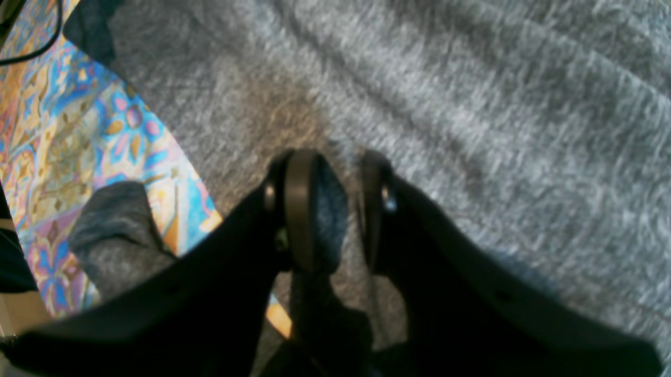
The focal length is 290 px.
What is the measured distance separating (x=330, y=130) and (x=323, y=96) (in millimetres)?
19

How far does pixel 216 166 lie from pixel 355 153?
67 mm

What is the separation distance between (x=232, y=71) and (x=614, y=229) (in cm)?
16.7

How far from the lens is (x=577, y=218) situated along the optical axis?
0.311 ft

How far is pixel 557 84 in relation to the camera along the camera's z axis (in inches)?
3.97

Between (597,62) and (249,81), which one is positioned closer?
(597,62)

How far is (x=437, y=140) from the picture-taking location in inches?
4.48

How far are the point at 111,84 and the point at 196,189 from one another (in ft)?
0.356

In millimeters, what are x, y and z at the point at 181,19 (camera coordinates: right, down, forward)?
(-88, -96, 161)

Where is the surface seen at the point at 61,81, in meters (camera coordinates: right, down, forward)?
(-0.207, -0.081, 0.213)

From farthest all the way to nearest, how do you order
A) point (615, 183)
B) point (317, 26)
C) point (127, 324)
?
1. point (317, 26)
2. point (615, 183)
3. point (127, 324)

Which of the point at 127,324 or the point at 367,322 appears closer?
the point at 127,324

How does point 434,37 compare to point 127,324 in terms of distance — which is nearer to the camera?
point 127,324

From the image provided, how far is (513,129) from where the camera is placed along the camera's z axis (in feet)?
0.345

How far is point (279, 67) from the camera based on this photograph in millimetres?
141

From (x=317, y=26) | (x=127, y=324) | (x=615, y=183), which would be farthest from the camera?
(x=317, y=26)

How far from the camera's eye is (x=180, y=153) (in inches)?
6.55

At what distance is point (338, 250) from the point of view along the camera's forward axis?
110mm

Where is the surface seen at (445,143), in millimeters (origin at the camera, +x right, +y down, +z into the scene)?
(43, -18, 112)

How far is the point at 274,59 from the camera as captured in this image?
0.143 m

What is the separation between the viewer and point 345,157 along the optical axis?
0.381 feet

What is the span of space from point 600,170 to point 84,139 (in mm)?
282

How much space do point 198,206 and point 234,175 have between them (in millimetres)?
41
